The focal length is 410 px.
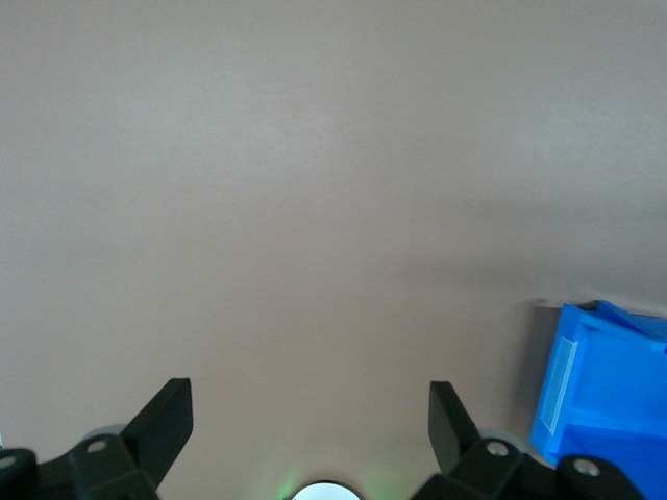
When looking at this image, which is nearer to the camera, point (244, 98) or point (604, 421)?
point (244, 98)

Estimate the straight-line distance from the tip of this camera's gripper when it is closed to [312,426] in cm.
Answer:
61.0

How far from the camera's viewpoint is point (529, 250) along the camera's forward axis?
24.37 inches

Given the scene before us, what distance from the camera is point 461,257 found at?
0.631 metres

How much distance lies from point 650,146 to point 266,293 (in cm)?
61.4

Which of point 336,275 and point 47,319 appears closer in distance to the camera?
point 336,275

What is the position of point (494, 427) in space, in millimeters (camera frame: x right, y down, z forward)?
(272, 299, 691)

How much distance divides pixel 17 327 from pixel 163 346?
0.278 metres

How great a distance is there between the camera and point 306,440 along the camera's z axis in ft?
2.391

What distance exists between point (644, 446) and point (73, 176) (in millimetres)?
1027

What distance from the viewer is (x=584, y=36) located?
0.548 meters

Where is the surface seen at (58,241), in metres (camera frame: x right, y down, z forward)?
(-0.476, -0.023, 0.687)

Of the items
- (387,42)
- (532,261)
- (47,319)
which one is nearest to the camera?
(387,42)

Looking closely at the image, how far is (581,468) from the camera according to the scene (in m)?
0.095

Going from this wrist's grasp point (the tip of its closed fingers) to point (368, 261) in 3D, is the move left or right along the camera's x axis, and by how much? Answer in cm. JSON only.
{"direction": "right", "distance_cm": 6.1}

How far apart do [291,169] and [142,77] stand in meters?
0.268

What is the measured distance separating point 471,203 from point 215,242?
410 mm

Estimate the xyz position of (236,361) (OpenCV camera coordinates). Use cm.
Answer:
(-17.6, 18.8, 70.6)

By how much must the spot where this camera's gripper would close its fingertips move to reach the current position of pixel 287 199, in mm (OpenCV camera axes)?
(-67, -149, 471)

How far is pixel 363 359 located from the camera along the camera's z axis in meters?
0.684

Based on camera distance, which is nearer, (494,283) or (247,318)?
(494,283)

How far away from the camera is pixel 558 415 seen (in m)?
0.601

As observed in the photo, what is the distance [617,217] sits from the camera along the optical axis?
23.48 inches

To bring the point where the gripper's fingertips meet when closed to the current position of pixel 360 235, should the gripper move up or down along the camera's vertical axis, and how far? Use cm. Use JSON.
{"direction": "up", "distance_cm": 9.1}

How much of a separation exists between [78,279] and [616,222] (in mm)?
879

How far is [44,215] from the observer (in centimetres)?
67.9

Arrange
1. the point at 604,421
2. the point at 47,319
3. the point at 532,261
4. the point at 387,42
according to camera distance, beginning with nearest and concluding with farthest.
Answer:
the point at 387,42 → the point at 532,261 → the point at 604,421 → the point at 47,319
